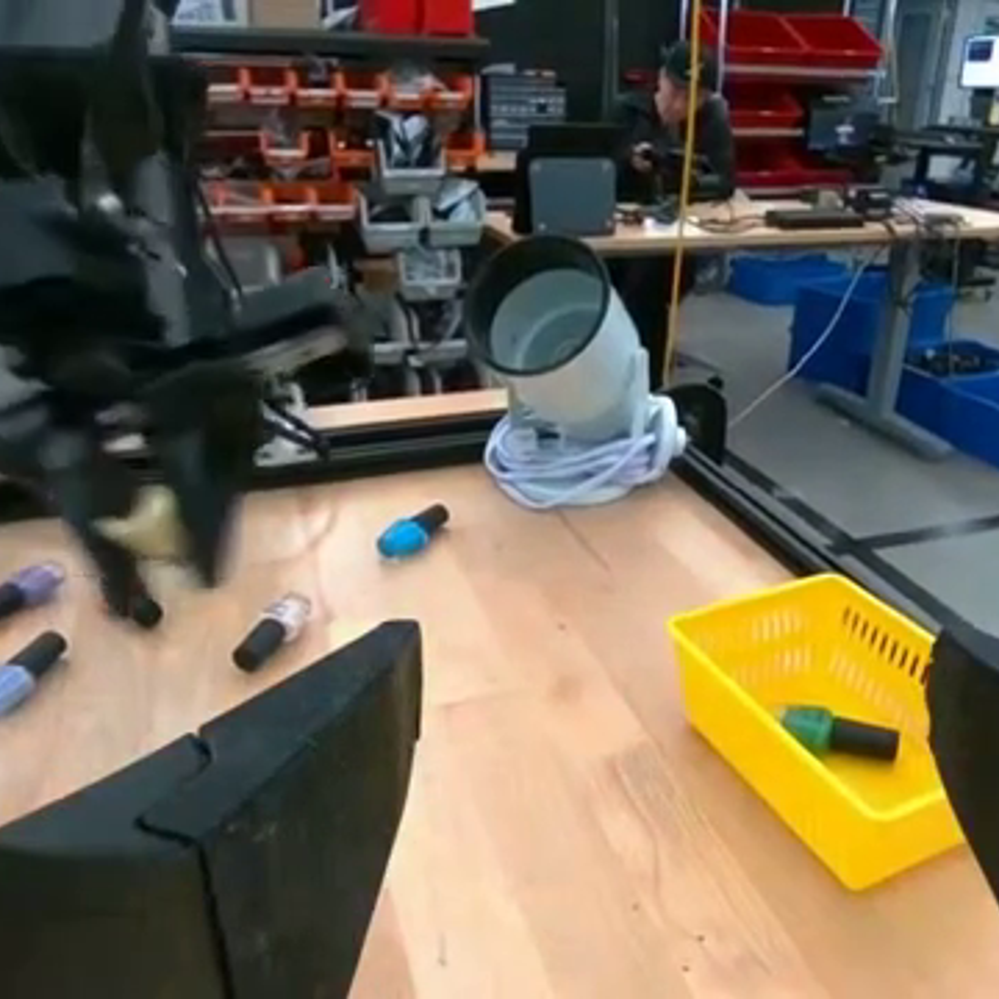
Left/right offset of the basket at pixel 806,642 with respect to the end effector? (Unit: metres)
=> Right by 0.113 metres.
Give the along-axis distance from the fingertip plane to the basket at pixel 806,642. (Unit: metres)
=> About 0.335 metres.
